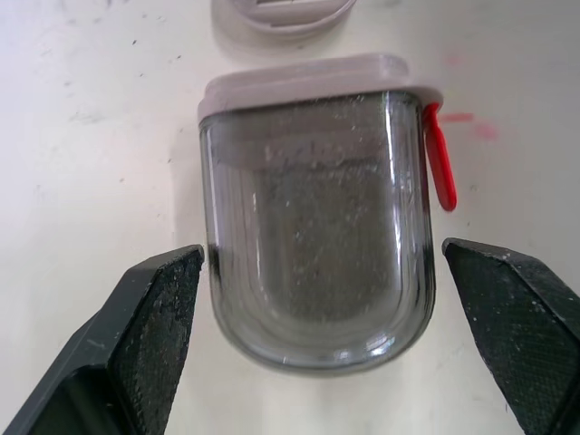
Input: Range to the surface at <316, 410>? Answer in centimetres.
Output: I'd say 12.7 cm.
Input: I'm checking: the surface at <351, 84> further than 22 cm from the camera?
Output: no
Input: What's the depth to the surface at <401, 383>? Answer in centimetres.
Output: I'd say 11.9 cm.
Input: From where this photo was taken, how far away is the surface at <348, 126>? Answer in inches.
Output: 3.6 in or so.
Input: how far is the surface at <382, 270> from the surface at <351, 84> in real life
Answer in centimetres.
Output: The distance is about 4.9 cm.
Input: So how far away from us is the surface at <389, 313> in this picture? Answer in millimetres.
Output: I'd estimate 90 mm.
